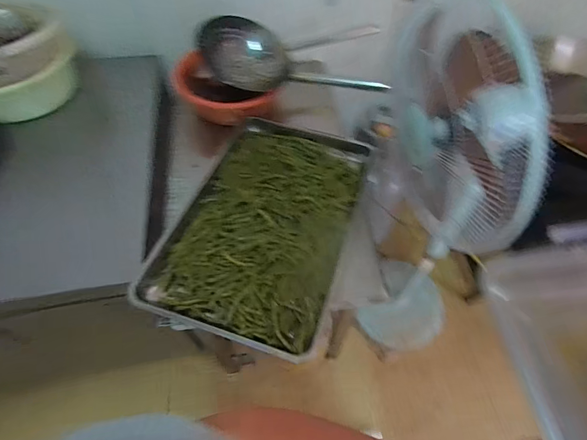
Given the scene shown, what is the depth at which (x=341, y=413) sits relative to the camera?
1.207m

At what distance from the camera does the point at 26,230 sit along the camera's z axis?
0.823 metres

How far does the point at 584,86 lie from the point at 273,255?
1.058m

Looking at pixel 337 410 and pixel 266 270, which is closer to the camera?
pixel 266 270

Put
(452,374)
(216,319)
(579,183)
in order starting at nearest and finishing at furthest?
(216,319), (579,183), (452,374)

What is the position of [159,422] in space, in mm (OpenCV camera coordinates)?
(-100, 153, 274)

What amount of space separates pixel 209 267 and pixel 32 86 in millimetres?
579

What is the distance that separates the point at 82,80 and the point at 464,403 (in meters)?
1.388

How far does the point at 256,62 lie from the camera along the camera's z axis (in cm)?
86.4

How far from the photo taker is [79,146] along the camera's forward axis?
36.09 inches

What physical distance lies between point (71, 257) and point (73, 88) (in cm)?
40.6

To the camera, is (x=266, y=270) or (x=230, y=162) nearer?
(x=266, y=270)

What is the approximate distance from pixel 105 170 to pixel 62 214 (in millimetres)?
150

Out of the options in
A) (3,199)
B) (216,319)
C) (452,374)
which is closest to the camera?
(216,319)

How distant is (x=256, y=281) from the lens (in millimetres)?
709

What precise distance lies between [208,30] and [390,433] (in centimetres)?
125.1

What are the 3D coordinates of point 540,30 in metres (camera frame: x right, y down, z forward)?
(0.872, -0.666, 1.186)

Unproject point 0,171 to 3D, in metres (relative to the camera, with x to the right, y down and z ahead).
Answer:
(-0.613, -0.101, 0.789)

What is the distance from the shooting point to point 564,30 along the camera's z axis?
113.6cm

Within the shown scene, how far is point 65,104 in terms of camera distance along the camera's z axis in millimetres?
882

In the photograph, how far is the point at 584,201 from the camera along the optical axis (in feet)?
2.993

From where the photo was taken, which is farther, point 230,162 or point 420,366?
point 420,366

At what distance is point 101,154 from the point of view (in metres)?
0.953
